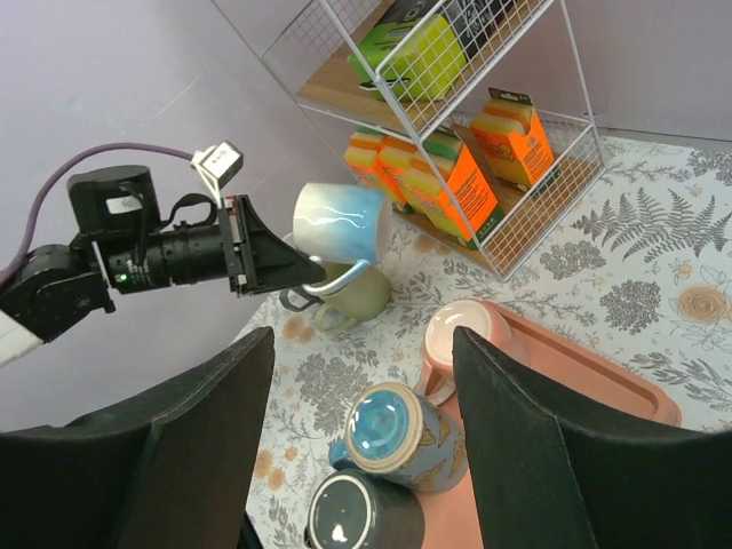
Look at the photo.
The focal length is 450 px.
If a spotlight crossed the photo starting at the right edge, would it light the pink mug @ (x=476, y=315) before or after lighting the centre?
A) after B) before
B
If something were placed exactly halfway between the dark grey mug @ (x=359, y=511) and the pink mug @ (x=476, y=315), would it appear to the left of the dark grey mug @ (x=359, y=511)?
A) no B) yes
A
